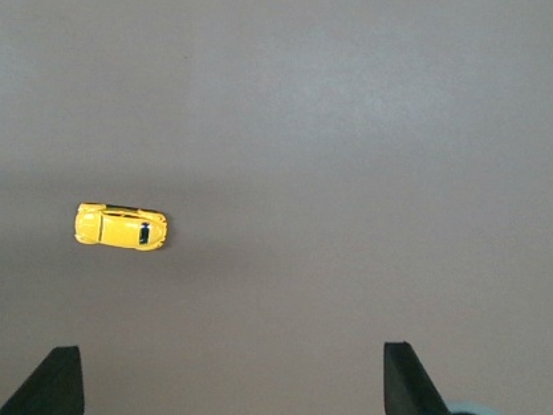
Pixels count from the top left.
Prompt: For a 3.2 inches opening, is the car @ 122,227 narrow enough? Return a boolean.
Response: true

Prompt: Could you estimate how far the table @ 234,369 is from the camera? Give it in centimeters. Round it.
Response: 63 centimeters

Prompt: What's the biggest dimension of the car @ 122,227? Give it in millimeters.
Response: 105 millimeters

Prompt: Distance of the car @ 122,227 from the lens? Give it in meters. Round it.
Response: 0.57 meters

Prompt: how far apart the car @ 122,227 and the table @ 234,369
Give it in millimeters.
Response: 224 millimeters

